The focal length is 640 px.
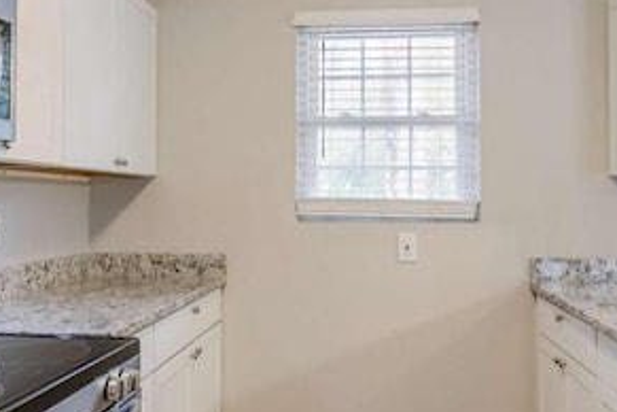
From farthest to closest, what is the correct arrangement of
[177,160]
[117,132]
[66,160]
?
[177,160] > [117,132] > [66,160]

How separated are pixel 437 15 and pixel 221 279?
1.51m

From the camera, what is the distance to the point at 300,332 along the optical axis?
288cm

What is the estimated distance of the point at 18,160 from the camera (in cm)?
182

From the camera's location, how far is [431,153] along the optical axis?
2.86 m

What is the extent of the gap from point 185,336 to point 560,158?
174 cm

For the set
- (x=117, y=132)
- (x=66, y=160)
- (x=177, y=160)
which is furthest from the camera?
(x=177, y=160)

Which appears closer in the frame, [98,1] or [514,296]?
[98,1]

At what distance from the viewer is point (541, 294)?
2613mm

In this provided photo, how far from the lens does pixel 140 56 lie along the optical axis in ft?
9.01

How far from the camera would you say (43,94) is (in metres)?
1.93

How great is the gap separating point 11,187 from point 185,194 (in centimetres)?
78

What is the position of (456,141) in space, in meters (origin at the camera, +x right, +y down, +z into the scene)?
(0.66, -0.29, 2.84)

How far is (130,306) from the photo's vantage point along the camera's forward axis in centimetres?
210

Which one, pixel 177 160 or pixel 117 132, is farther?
pixel 177 160

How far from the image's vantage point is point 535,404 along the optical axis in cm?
276

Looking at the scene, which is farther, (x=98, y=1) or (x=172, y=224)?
(x=172, y=224)

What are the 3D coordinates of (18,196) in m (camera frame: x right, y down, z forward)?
(-1.09, -0.04, 2.40)

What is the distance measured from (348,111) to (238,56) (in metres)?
0.56

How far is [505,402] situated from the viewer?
279cm

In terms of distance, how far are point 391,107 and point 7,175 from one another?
5.26 feet

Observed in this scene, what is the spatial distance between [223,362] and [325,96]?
129cm

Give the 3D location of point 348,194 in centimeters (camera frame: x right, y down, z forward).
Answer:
(18, -5, 288)
